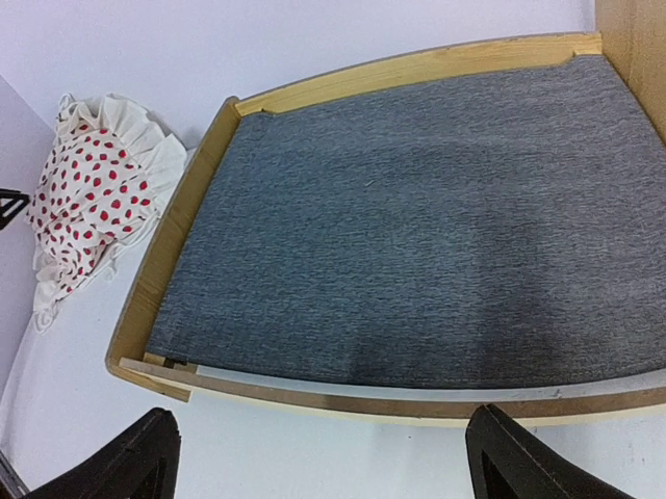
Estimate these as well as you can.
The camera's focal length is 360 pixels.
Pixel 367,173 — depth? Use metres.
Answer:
0.315m
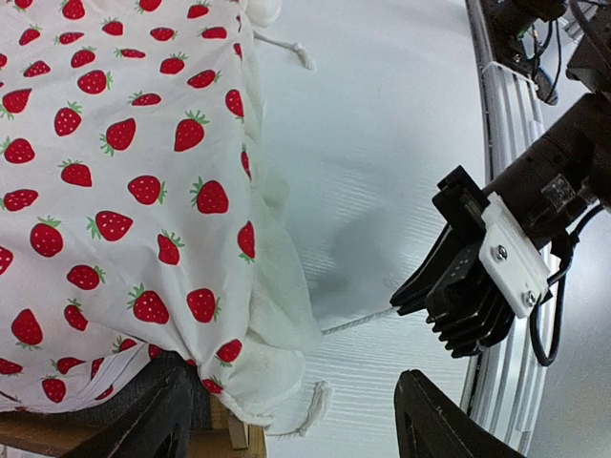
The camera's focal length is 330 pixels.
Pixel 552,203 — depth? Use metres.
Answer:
0.147m
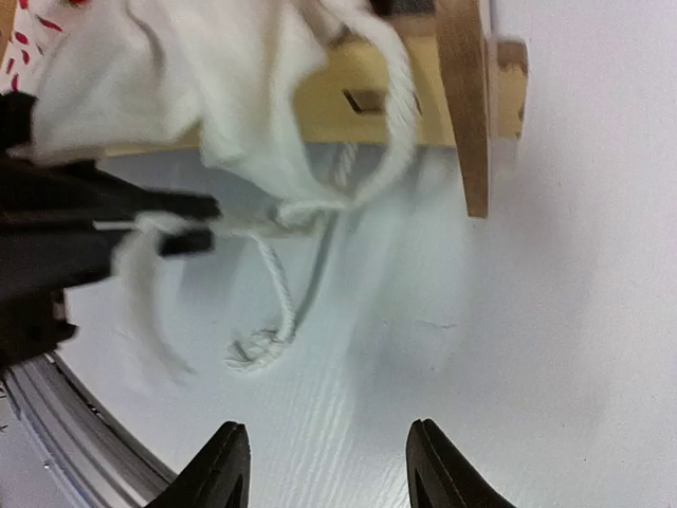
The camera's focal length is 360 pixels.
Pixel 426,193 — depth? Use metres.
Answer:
0.166m
